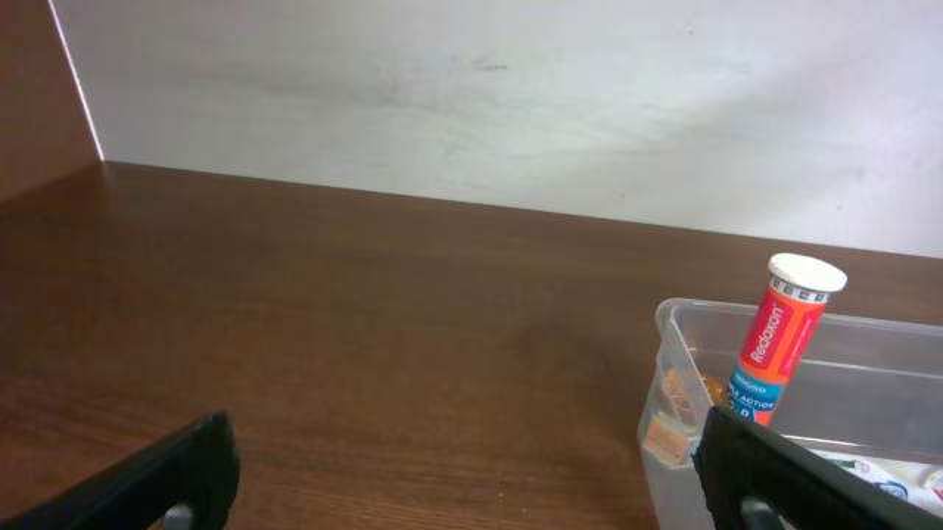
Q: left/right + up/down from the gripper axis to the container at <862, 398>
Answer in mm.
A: It's 254 mm to the right and 140 mm down in the gripper's frame.
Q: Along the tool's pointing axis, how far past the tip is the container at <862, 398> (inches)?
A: Approximately 6.6 in.
